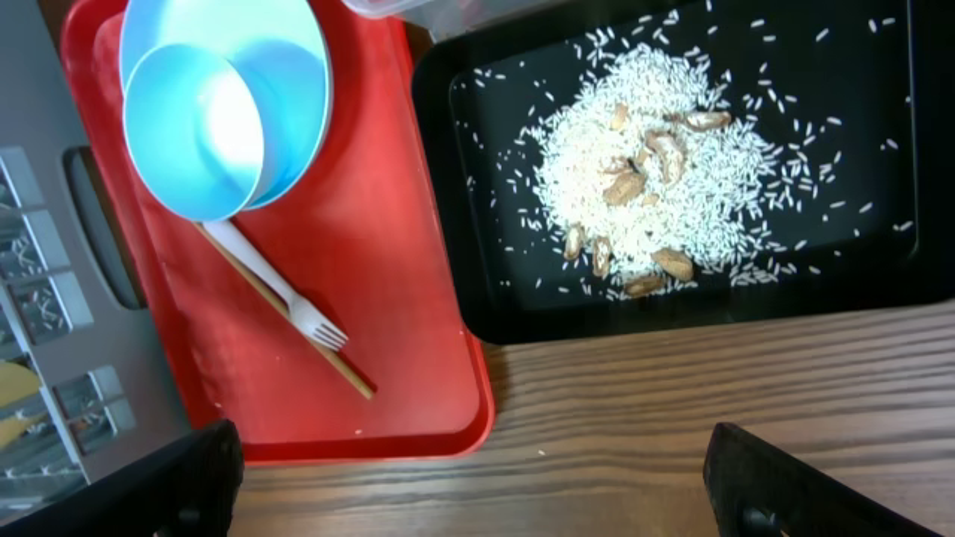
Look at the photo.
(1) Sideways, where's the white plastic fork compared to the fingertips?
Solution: 132 mm to the left.
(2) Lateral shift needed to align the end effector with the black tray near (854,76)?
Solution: 200 mm to the right, more or less.
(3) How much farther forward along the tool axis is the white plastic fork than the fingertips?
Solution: Approximately 260 mm.
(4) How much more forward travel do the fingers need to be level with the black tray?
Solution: The black tray: 201 mm.
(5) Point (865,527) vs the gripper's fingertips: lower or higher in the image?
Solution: In the image, point (865,527) appears lower than the gripper's fingertips.
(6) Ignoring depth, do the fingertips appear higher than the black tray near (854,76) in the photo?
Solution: No.
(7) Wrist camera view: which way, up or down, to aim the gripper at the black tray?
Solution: Move the hand up.
